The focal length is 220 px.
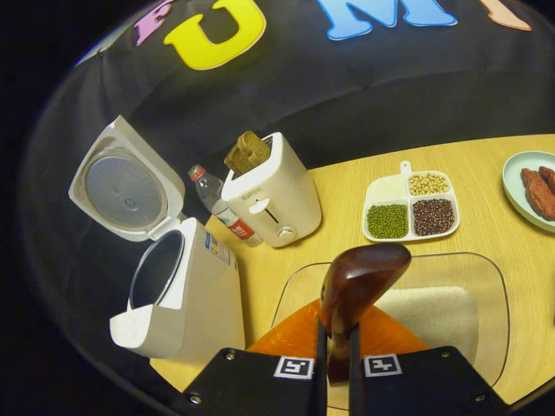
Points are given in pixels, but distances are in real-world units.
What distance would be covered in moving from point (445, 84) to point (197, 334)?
0.71 metres

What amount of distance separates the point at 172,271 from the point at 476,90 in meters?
0.74

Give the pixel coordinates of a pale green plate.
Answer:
(550,193)

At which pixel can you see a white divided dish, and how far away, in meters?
[409, 207], 0.295 meters

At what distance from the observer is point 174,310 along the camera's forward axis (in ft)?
0.63

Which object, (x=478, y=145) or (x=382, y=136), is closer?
(x=478, y=145)

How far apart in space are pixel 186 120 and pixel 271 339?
27.48 inches

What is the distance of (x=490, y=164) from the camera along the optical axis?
24.2cm

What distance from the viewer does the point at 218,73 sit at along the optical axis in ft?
1.53

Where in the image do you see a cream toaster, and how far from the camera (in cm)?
[271,198], 32.4 cm

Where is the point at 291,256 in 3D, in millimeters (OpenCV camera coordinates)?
(23, 101, 386)

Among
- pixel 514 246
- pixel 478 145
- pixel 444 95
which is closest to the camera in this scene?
pixel 514 246

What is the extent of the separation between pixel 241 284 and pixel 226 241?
0.18 m

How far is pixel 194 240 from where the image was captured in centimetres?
29.7

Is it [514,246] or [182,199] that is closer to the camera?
[514,246]

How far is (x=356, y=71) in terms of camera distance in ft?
1.27

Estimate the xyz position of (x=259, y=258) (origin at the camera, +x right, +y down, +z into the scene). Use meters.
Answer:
(-0.041, 0.116, 0.430)

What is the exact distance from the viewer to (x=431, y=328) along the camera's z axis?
0.15 meters

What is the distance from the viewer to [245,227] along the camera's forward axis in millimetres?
413

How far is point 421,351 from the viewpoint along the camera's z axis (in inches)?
2.01

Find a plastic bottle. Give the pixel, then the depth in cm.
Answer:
[212,201], 37.3 cm
